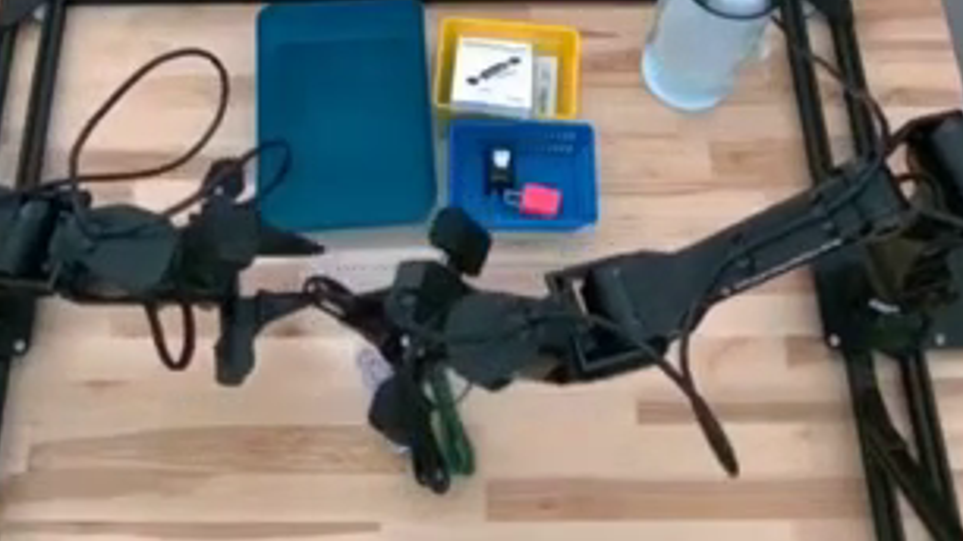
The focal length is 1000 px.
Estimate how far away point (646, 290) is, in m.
0.706
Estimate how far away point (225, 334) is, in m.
0.783
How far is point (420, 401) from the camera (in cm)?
77.0
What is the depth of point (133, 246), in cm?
71.1
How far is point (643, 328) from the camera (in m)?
0.700
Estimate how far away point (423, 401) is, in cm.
77.4
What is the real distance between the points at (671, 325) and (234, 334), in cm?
33.0
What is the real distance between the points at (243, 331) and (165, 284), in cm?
7.2
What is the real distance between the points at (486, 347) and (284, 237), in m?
0.250
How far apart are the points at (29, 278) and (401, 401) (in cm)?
29.0
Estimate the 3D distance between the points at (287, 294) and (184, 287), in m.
0.086
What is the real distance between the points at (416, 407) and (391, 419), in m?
0.030
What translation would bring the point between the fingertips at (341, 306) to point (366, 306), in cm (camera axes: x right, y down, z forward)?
2.2, -0.1, -0.6
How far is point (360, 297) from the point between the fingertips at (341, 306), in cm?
2.3
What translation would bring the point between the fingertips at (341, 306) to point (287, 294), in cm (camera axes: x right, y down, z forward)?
-4.3, -1.3, -1.7
